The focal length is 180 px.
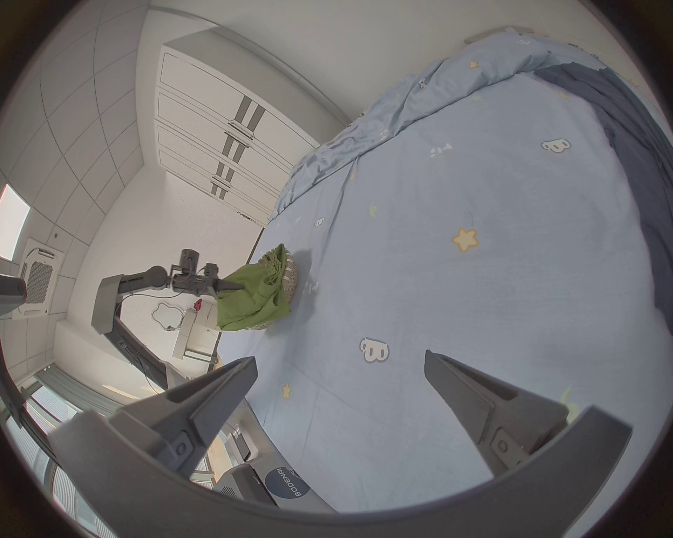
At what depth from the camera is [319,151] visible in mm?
847

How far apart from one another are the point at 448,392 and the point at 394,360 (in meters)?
0.170

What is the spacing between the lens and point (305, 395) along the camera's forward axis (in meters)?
0.297

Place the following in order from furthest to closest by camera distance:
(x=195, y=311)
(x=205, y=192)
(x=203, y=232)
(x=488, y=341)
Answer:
(x=195, y=311) > (x=203, y=232) > (x=205, y=192) > (x=488, y=341)

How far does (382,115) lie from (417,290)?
2.070 feet

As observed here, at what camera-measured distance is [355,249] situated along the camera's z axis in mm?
380

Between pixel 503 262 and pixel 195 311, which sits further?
pixel 195 311

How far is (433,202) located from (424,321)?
0.200 metres

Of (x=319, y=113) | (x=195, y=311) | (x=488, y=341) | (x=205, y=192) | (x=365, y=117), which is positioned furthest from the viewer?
(x=195, y=311)

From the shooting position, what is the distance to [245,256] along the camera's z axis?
265.6cm

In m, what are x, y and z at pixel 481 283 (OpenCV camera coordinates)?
(0.170, 0.015, 0.177)

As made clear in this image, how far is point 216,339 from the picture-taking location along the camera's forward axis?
2.834m

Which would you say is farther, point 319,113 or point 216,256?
point 216,256

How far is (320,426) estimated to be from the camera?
242mm

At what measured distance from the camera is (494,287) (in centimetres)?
16.3

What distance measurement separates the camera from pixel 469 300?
7.09 inches

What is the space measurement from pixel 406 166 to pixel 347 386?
462 millimetres

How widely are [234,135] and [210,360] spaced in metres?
3.429

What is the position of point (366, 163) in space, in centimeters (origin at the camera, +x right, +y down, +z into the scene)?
(9.7, -34.5, 53.6)

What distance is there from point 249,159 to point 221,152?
0.316 meters

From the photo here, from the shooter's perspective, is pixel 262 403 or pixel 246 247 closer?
pixel 262 403

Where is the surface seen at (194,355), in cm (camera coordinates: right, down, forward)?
(-246.4, 148.3, 248.6)

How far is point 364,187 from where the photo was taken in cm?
46.9
